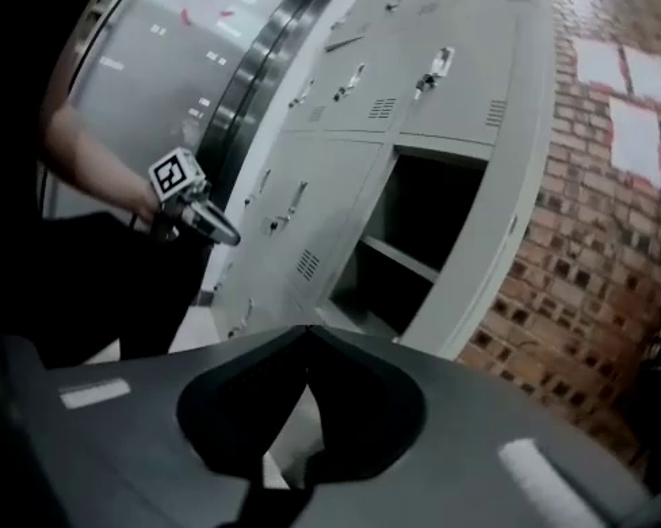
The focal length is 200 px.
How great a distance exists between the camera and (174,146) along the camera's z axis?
70.2 cm

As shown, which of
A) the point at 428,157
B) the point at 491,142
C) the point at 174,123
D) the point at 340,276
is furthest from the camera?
the point at 174,123

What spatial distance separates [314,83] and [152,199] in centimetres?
81.3

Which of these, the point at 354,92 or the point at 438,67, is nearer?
the point at 438,67

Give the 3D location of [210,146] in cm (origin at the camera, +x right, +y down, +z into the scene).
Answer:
(-57.0, -54.8, 77.7)

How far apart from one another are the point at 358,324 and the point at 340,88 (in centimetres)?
72.7

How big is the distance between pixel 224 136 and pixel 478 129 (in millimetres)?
1005

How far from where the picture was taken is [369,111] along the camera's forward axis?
46.3cm

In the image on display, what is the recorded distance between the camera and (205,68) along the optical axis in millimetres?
587

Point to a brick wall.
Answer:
(638, 161)

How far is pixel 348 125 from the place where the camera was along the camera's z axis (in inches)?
19.90

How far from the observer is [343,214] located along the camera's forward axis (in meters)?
0.48

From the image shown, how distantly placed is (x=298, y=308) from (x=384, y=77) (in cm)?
69.5

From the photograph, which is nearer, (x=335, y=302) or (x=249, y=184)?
(x=335, y=302)

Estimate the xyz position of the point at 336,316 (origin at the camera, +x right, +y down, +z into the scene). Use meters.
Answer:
(0.016, 0.129, 0.506)

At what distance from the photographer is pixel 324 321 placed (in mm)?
469

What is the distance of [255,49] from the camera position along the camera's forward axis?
64.0 centimetres

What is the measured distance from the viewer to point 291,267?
0.58 m
